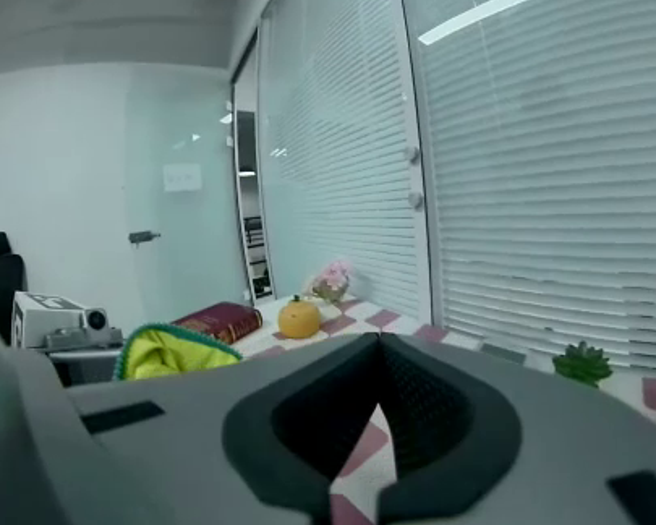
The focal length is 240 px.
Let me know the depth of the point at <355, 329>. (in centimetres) 53.8 centimetres.
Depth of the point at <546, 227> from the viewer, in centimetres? 28.1 centimetres.
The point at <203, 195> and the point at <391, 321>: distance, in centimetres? 183.3 centimetres.
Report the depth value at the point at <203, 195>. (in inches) 72.5 inches.
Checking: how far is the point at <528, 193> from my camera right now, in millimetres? 292 millimetres.
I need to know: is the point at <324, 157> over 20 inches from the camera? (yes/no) Yes.
